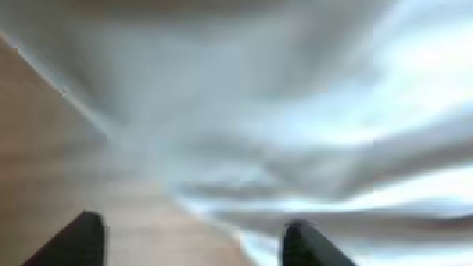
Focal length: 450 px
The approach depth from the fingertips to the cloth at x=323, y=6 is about 3.0 in.
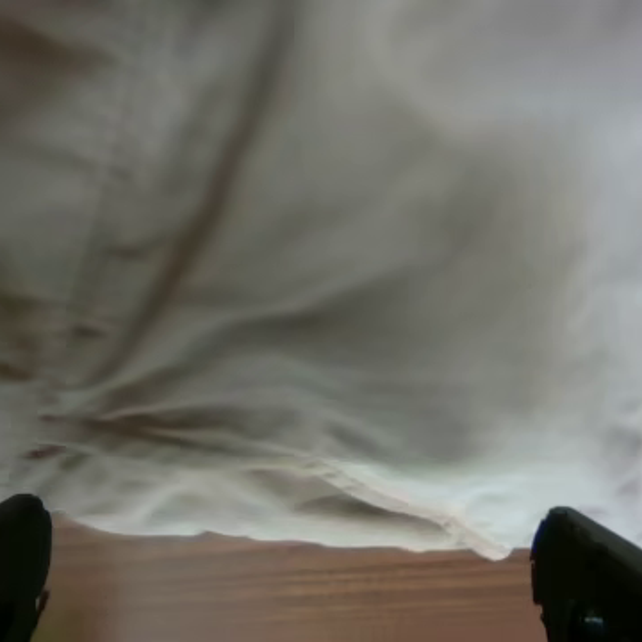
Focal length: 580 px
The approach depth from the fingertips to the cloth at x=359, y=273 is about 2.1 in.
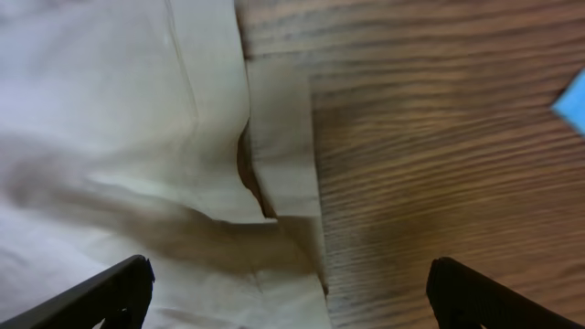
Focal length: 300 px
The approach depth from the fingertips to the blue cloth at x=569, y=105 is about 3.1 in.
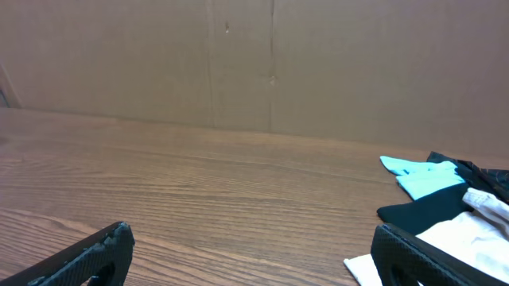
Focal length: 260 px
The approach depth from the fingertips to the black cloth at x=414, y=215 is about 8.4 in.
